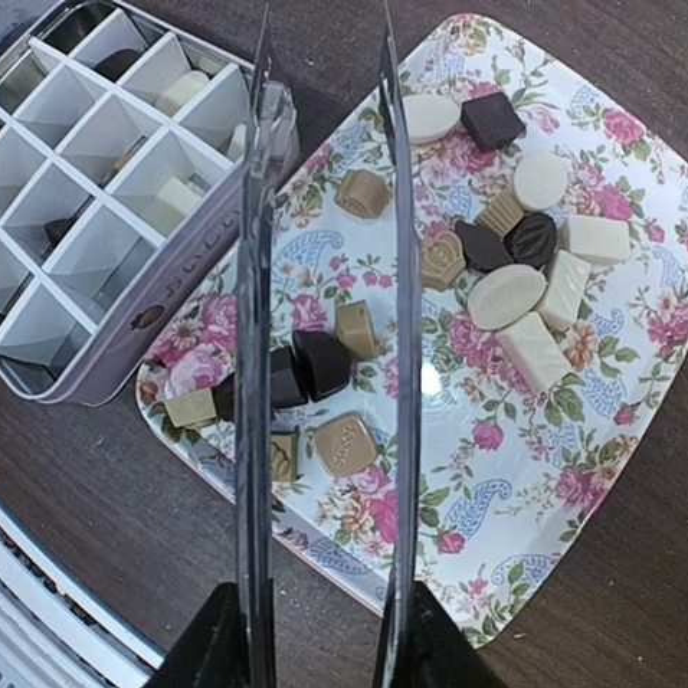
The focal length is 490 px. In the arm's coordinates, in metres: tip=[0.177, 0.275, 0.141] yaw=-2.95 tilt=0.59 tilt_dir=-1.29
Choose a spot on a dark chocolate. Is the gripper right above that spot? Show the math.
Dark chocolate: at (531, 238)
Going straight down, the gripper lands at: (338, 506)
Offset right in the picture ≈ 0.097 m
Offset up in the picture ≈ 0.121 m
Picture right, in the arm's axes = (cos(yaw), sin(yaw)) = (cos(-2.95), sin(-2.95)) = (-0.982, -0.190)
Picture up, in the arm's axes = (-sin(yaw), cos(yaw)) = (0.190, -0.982)
Move = offset right × picture right + offset up × picture up = 0.097 × (-0.982, -0.190) + 0.121 × (0.190, -0.982) = (-0.072, -0.137) m
Target = tip + move = (0.177, 0.275) + (-0.072, -0.137) = (0.105, 0.138) m
Length of the move = √((-0.072)² + (-0.137)²) = 0.155 m
Lined up (within 0.02 m)? 0.155 ≥ 0.02, so no
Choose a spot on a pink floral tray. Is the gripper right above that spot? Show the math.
Pink floral tray: at (518, 467)
Going straight down, the gripper lands at: (338, 506)
Offset right in the picture ≈ 0.087 m
Offset up in the picture ≈ 0.014 m
Picture right, in the arm's axes = (cos(yaw), sin(yaw)) = (cos(-2.95), sin(-2.95)) = (-0.982, -0.190)
Picture up, in the arm's axes = (-sin(yaw), cos(yaw)) = (0.190, -0.982)
Move = offset right × picture right + offset up × picture up = 0.087 × (-0.982, -0.190) + 0.014 × (0.190, -0.982) = (-0.083, -0.030) m
Target = tip + move = (0.177, 0.275) + (-0.083, -0.030) = (0.094, 0.245) m
Length of the move = √((-0.083)² + (-0.030)²) = 0.088 m
Lined up (within 0.02 m)? 0.088 ≥ 0.02, so no
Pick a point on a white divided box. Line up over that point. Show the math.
White divided box: at (36, 183)
Going straight down, the gripper lands at: (338, 506)
Offset right in the picture ≈ -0.142 m
Offset up in the picture ≈ 0.153 m
Picture right, in the arm's axes = (cos(yaw), sin(yaw)) = (cos(-2.95), sin(-2.95)) = (-0.982, -0.190)
Picture up, in the arm's axes = (-sin(yaw), cos(yaw)) = (0.190, -0.982)
Move = offset right × picture right + offset up × picture up = -0.142 × (-0.982, -0.190) + 0.153 × (0.190, -0.982) = (0.169, -0.123) m
Target = tip + move = (0.177, 0.275) + (0.169, -0.123) = (0.346, 0.152) m
Length of the move = √(0.169² + (-0.123)²) = 0.209 m
Already lined up (within 0.02 m)? 0.209 ≥ 0.02, so no
